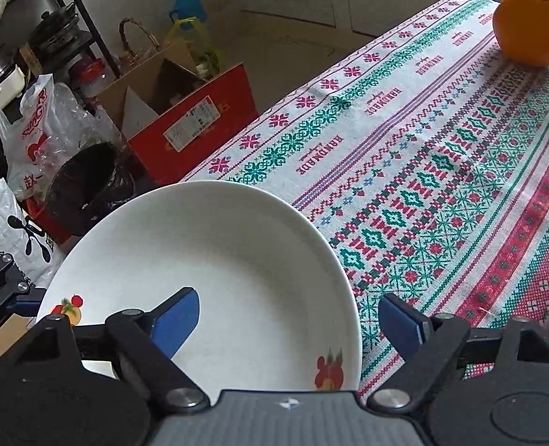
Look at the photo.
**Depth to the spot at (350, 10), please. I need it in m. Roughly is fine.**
Estimated at 1.07 meters.

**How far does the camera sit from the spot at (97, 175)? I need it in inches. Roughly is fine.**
About 34 inches.

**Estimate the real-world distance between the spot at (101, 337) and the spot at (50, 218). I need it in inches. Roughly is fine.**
They're about 34 inches apart.

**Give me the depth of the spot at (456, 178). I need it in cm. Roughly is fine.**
Looks like 20 centimeters.

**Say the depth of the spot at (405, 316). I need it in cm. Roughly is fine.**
I'd estimate 11 centimeters.

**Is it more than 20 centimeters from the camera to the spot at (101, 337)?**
No.

